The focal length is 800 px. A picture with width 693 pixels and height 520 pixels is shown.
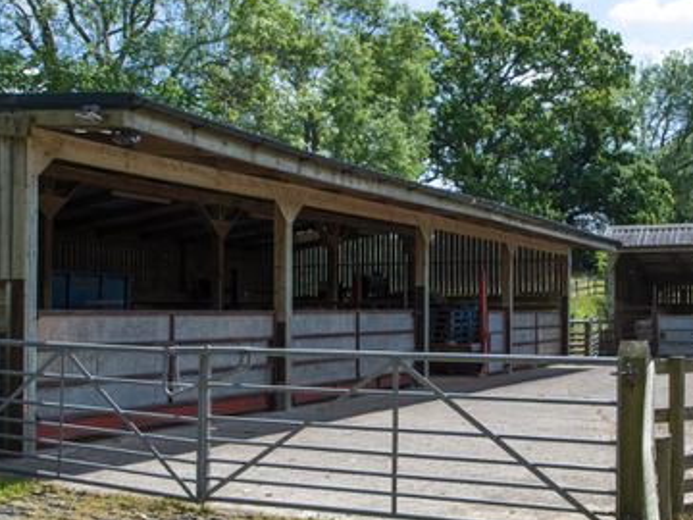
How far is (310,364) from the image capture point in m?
11.5

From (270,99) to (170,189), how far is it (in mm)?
12346

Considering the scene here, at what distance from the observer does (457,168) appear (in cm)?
3506

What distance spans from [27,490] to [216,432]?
2.38m

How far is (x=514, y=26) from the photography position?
36.4 m

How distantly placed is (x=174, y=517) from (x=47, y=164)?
3840 millimetres

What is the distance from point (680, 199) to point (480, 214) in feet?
113

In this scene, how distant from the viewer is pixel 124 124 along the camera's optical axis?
7318mm

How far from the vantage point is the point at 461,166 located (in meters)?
34.7

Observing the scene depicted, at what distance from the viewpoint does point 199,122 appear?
8.08 meters

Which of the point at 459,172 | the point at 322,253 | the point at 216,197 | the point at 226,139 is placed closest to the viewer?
the point at 226,139

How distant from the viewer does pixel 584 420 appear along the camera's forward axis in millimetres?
9026

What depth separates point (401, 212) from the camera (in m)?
13.2

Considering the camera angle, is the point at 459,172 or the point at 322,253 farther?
the point at 459,172

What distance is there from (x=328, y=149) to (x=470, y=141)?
994cm

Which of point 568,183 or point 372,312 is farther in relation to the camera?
point 568,183

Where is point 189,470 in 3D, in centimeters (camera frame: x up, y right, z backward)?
(-174, -127, -671)

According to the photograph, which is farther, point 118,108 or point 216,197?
point 216,197

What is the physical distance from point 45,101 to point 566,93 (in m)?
32.0

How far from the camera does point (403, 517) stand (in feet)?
16.3

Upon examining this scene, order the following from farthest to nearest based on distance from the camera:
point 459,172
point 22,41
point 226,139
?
point 459,172, point 22,41, point 226,139

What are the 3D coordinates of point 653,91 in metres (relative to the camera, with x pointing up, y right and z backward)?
(10.06, 18.24, -46.10)

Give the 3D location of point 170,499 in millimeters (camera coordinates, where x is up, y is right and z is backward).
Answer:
(-1722, -1248, -5868)
